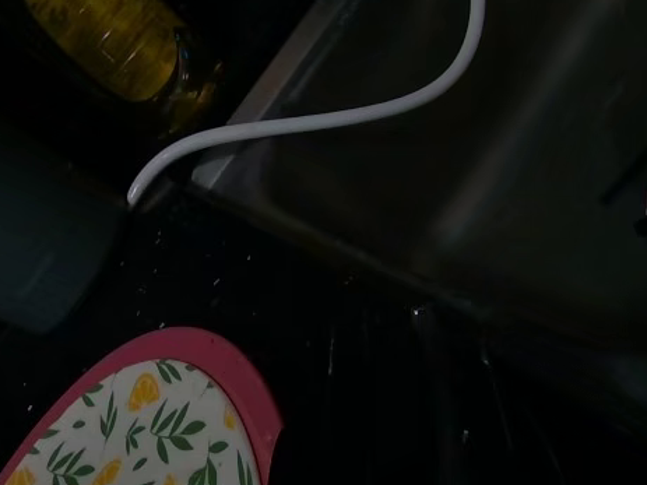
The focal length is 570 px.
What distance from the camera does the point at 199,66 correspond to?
15.23 inches

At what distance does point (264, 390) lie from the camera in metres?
0.16

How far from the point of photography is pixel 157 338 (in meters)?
0.21

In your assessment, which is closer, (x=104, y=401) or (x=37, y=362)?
(x=104, y=401)

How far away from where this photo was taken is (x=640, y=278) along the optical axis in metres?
0.34

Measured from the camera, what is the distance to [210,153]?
1.202ft

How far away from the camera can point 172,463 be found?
18.0 cm

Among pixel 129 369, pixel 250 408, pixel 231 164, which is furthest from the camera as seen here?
pixel 231 164

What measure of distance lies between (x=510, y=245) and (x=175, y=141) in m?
0.25

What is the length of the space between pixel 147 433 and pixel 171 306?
2.91 inches

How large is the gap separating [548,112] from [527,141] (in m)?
0.03

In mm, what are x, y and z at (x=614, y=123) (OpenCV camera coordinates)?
(219, -90, 408)

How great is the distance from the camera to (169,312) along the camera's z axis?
25.9cm

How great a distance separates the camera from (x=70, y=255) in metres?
0.32

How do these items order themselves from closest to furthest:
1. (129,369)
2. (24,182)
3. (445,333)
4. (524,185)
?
(445,333), (129,369), (24,182), (524,185)

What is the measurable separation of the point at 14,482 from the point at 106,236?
0.14m

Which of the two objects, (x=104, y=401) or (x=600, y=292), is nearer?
(x=104, y=401)

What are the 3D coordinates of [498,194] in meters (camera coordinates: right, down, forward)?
(0.137, -0.038, 0.431)

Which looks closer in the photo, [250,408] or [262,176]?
[250,408]

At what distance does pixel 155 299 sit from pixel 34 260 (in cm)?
8.9

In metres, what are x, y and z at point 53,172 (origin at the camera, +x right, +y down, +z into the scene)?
(-0.153, -0.040, 0.318)

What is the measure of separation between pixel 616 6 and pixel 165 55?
37.1cm

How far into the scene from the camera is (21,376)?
337 millimetres
